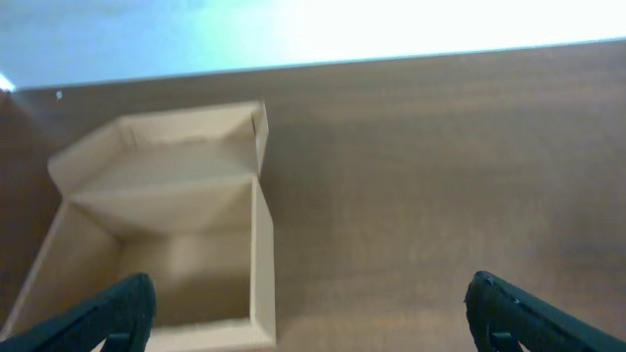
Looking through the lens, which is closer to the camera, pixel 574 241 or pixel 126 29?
pixel 574 241

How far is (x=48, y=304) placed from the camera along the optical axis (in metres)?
0.275

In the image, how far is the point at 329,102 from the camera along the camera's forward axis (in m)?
0.513

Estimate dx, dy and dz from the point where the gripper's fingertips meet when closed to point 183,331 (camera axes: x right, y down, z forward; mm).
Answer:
(-95, 80, 136)

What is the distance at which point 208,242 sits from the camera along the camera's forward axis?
0.384m

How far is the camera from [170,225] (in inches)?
14.30

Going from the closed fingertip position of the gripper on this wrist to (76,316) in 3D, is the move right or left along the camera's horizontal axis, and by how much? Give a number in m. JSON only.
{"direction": "left", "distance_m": 0.049}

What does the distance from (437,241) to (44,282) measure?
1.275 feet

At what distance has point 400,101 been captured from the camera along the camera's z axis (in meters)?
0.502

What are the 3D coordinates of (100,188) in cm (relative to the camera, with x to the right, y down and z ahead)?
(-21.7, 1.2, 31.9)

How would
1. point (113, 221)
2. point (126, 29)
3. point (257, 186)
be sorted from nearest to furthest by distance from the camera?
point (257, 186) → point (113, 221) → point (126, 29)

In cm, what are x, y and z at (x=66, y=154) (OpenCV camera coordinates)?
(-25.3, -2.3, 32.0)

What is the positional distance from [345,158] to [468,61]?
0.996ft

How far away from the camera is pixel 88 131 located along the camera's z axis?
51.7cm

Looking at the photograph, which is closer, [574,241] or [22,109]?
[574,241]

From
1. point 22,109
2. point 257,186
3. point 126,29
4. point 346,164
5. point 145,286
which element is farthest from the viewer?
point 22,109

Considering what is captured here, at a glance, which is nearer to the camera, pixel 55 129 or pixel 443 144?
pixel 443 144

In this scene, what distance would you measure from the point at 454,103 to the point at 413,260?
0.272 metres

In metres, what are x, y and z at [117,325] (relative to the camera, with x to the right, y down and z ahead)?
(-0.049, 0.037, 0.078)

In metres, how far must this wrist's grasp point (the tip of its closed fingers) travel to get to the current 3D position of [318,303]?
0.258

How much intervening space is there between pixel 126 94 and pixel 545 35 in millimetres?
745

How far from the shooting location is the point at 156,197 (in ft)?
1.039

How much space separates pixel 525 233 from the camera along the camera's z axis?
1.183ft

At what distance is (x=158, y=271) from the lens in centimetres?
36.7

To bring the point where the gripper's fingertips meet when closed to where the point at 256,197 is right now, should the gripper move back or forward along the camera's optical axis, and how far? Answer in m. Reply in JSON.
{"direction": "forward", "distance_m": 0.198}

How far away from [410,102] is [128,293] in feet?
1.597

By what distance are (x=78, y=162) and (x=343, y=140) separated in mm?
323
